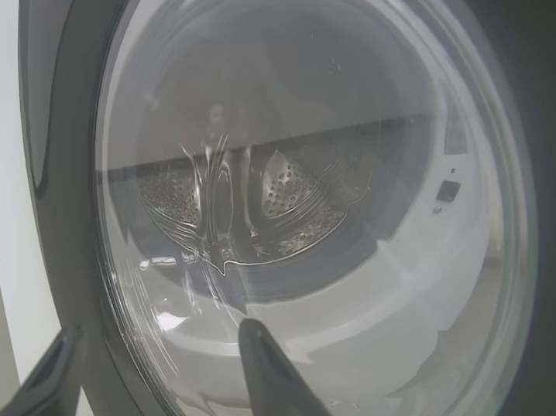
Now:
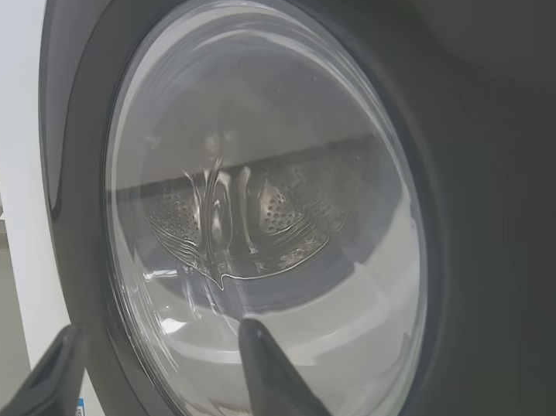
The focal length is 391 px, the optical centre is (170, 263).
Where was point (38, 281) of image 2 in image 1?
[21, 265]
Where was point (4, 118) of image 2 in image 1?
out of view
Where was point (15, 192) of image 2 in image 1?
out of view
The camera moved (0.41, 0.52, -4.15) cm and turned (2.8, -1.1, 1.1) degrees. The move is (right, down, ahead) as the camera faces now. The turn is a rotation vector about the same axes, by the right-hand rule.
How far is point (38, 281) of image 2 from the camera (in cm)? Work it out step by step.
Match in image 1: (21, 265)
Lens distortion: small
Without the rotation = (21, 265) rotated by (-2.8, 1.1, -1.1) degrees = (30, 287)
Disparity in x = 30 - 38 = -8 px, too small to triangulate
Depth by eye ~ 48.9 cm
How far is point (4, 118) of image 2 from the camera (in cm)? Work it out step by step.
Match in image 1: out of view, so can't triangulate
Depth by eye ~ 39.1 cm
